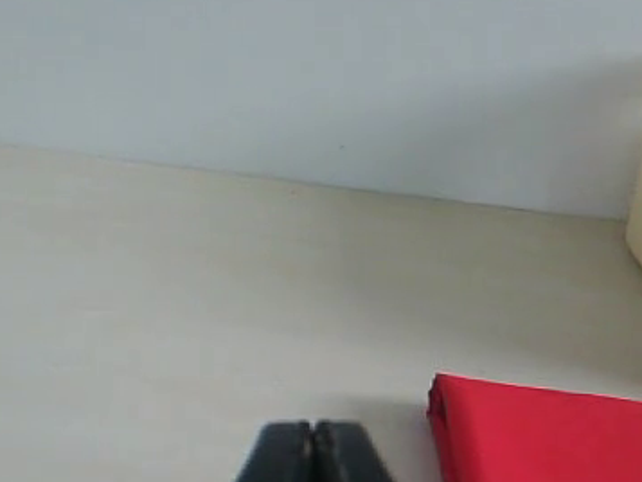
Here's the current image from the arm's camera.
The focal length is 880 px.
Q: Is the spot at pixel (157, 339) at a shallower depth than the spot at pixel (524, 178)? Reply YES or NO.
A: YES
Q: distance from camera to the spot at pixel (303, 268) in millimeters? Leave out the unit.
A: 539
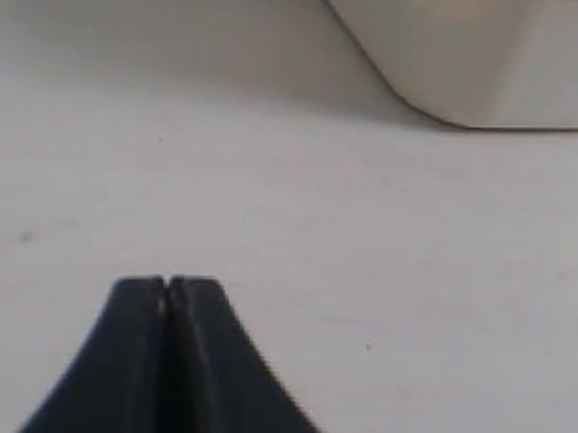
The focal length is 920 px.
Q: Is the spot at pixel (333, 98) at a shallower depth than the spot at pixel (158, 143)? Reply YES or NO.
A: NO
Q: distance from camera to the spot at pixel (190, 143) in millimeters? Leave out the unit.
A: 463
